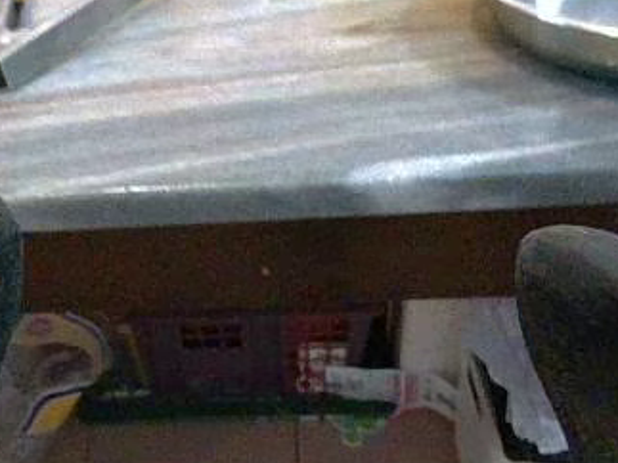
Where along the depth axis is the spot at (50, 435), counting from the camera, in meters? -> 0.99 m
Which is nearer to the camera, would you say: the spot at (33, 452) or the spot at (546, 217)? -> the spot at (546, 217)
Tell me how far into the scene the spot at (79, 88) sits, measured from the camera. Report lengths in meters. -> 0.33 m
